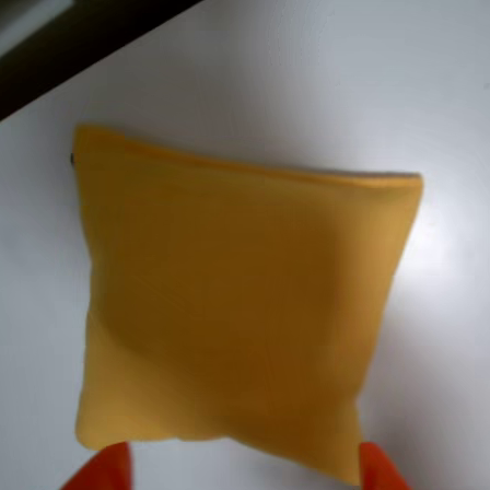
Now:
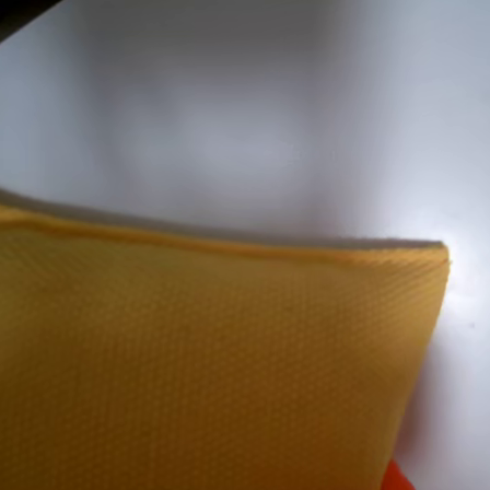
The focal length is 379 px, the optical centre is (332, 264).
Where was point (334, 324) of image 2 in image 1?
[349, 247]
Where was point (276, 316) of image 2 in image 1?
[313, 242]
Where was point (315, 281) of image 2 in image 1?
[337, 220]
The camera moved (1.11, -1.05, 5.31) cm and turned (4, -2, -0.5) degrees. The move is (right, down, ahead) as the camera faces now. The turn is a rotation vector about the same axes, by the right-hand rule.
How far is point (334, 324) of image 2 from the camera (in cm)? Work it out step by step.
Match in image 1: (349, 247)
Lens distortion: small
Corrected for the turn = (349, 247) rotated by (-4, 2, 0.5) degrees = (362, 274)
Shift in y = 274 - 324 = -50 px
Pixels from centre = 274 - 264 = 10 px
Depth = (focal length · move down - pixels from centre · move ahead) / shift = (379 · (-1.05) - 10 · 5.31) / (-50) = (-397.95 - 53.1) / (-50) = -451.05 / (-50) = 9.0 cm
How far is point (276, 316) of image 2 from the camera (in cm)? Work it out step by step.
Match in image 1: (313, 242)
Lens distortion: small
Corrected for the turn = (313, 242) rotated by (-4, 2, 0.5) degrees = (326, 268)
Shift in x = 326 - 276 = 50 px
Pixels from centre = 326 - 332 = -6 px
Depth = (focal length · move right - pixels from centre · move ahead) / shift = (379 · 1.11 - (-6) · 5.31) / 50 = (420.69 - (-31.86)) / 50 = 452.55 / 50 = 9.1 cm
